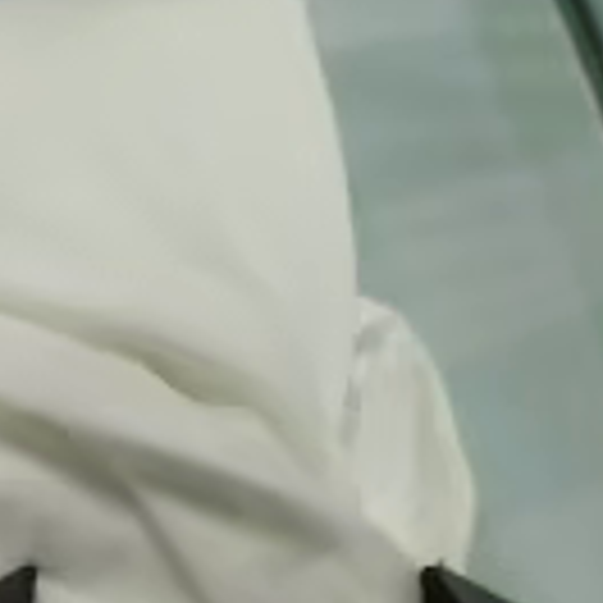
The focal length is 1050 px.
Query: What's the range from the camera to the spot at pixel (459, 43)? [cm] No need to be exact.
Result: 27
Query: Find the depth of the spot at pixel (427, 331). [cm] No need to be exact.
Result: 26
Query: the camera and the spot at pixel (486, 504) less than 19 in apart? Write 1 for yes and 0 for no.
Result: 1
